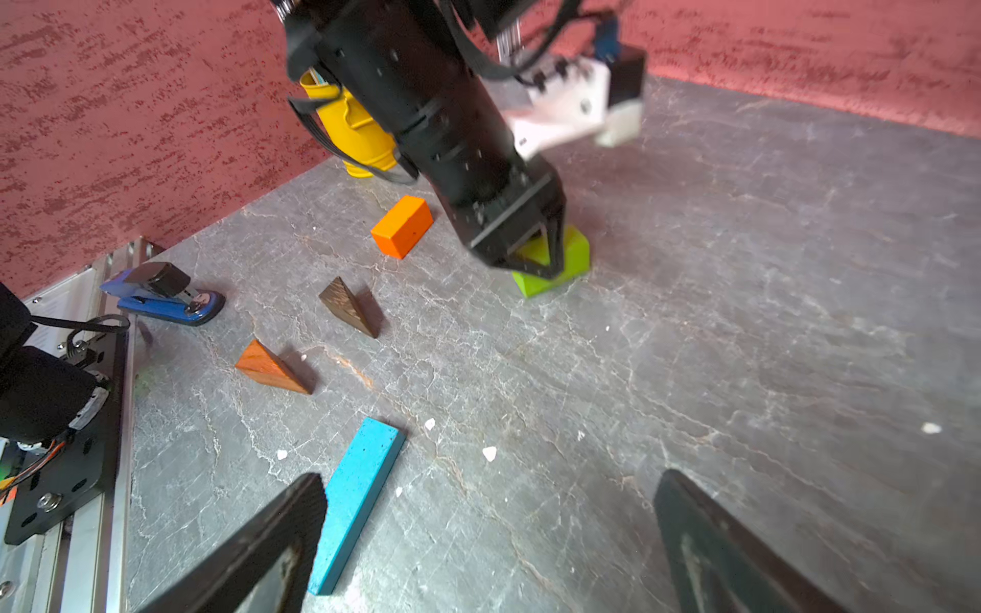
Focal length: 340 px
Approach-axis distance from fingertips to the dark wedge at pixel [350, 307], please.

19.6cm

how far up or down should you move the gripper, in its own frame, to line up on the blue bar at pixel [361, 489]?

10.7cm down

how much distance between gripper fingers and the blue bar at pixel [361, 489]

15.5cm

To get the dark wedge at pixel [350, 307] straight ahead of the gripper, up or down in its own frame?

down

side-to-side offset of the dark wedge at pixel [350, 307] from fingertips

11.7cm left

